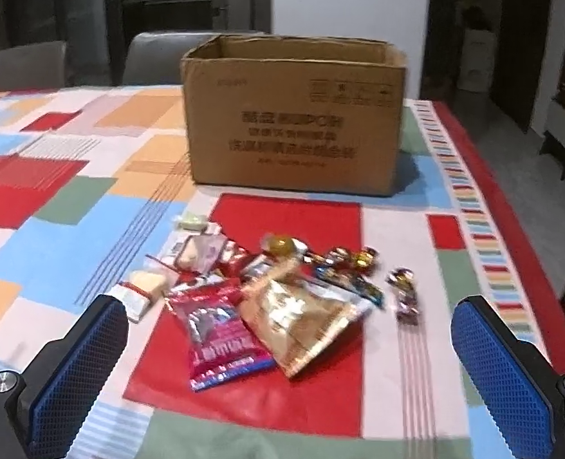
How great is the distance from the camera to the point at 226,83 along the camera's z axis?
0.380 metres

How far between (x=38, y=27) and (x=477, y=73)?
3461 mm

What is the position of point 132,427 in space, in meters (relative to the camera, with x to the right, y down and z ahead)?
(-0.096, 0.131, 0.222)

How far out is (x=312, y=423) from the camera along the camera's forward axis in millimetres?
232

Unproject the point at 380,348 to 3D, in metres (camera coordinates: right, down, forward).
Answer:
(0.071, 0.089, 0.278)

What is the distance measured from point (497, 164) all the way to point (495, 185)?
1917mm

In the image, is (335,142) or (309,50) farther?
(309,50)

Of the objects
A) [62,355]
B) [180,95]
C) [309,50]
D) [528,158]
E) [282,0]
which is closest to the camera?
[62,355]

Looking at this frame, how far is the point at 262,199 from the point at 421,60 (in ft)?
4.144

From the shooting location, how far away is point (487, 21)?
294.2 cm

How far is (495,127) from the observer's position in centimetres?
253.9

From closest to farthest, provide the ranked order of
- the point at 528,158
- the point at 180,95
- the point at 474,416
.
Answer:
the point at 474,416
the point at 180,95
the point at 528,158

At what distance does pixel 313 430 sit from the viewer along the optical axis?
227mm

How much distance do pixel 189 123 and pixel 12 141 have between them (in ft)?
1.395

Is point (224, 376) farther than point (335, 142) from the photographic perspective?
No

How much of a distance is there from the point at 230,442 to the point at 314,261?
170 mm

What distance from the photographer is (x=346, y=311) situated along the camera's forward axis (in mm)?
273

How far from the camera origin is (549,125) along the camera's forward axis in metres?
2.057

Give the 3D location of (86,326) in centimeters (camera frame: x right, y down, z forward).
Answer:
(-4.9, 2.6, 8.9)

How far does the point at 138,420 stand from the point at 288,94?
0.318m

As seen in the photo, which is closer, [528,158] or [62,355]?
[62,355]

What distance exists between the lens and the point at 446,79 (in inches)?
128.15

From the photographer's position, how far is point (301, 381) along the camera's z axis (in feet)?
0.845
